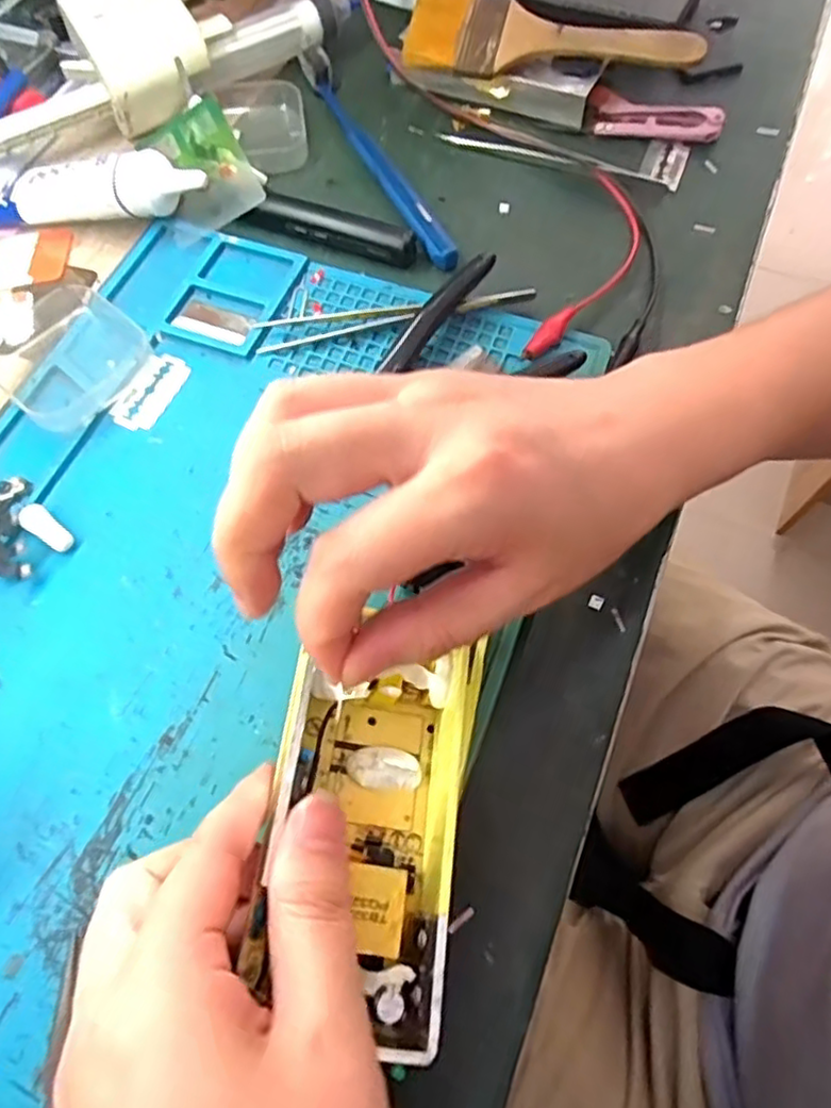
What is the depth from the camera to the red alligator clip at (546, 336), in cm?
32.2
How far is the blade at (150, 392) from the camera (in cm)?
32.0
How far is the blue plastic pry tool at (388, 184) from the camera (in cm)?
38.2
